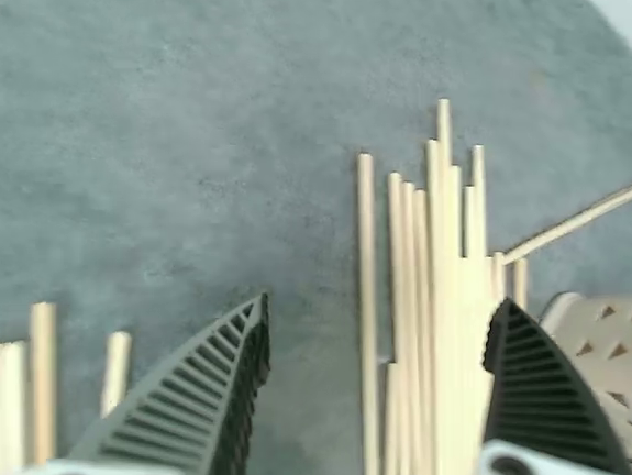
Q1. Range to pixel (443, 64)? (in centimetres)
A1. 27.4

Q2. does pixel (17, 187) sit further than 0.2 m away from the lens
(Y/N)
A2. N

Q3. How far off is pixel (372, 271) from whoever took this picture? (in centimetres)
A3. 23.0

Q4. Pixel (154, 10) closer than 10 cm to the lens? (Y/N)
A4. N

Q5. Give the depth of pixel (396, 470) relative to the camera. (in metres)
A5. 0.222

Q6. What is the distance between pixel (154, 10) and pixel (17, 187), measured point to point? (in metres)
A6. 0.089

